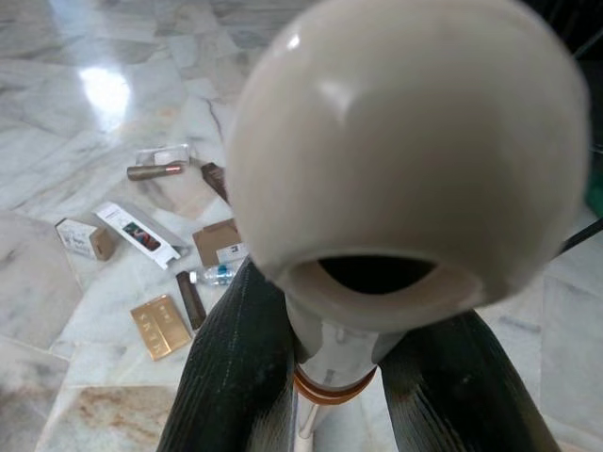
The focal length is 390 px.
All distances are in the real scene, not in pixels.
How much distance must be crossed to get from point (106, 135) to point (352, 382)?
1.425 m

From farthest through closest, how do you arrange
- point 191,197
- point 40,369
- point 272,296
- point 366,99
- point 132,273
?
1. point 191,197
2. point 132,273
3. point 40,369
4. point 272,296
5. point 366,99

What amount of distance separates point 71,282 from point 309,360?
1013 millimetres

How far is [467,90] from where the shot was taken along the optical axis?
0.048m

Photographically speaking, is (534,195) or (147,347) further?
(147,347)

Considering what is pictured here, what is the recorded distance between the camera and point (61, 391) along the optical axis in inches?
29.77

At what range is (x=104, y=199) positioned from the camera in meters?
1.094

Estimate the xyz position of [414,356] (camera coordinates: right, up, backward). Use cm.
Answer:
(1.8, -2.2, -6.3)

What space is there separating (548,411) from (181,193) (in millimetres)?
1031

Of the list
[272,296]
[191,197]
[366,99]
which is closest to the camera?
[366,99]

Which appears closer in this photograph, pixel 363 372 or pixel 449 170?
pixel 449 170

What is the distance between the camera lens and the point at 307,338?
0.067 m

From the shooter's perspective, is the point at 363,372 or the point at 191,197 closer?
the point at 363,372

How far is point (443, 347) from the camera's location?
2.38 inches

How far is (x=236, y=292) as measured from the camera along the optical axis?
0.226ft

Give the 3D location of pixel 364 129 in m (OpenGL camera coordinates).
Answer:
(0.007, 0.012, -0.047)

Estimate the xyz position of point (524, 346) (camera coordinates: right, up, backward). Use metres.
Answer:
(0.488, -0.268, -0.840)

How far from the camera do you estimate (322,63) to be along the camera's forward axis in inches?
1.97

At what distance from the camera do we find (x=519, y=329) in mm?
863

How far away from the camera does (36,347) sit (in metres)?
0.811

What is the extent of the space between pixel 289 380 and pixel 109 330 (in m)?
0.907

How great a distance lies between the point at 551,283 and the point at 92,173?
1316mm

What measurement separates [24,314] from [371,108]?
1.057 meters
